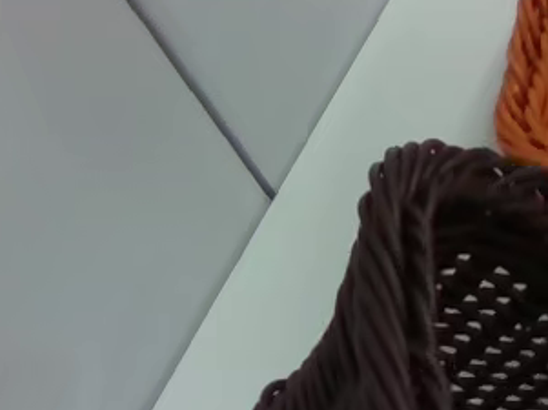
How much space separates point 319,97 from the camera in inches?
22.01

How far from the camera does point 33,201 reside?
0.422 meters

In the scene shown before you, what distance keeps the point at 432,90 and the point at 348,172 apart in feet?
0.182

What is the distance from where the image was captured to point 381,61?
562 mm

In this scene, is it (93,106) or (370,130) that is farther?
(370,130)

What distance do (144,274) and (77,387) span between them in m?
0.057

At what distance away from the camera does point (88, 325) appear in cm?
46.3

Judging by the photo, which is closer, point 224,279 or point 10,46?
point 10,46

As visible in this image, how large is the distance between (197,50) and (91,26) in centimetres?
6.4

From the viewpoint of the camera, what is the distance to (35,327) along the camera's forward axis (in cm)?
43.9

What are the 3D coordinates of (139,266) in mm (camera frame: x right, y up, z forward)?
(-59, -27, 481)

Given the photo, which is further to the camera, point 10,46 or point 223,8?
point 223,8

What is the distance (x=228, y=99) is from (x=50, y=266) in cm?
11.9

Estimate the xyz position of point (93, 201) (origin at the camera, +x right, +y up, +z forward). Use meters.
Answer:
(-0.074, 0.002, 0.449)

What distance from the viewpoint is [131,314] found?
48.4cm

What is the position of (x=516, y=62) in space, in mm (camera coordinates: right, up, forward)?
(83, 49, 394)

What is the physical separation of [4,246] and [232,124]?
13.5cm

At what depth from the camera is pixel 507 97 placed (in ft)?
1.276

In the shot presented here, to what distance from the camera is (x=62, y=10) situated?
411 mm

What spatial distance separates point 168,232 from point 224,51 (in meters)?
0.084

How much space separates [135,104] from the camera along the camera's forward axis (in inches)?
17.90
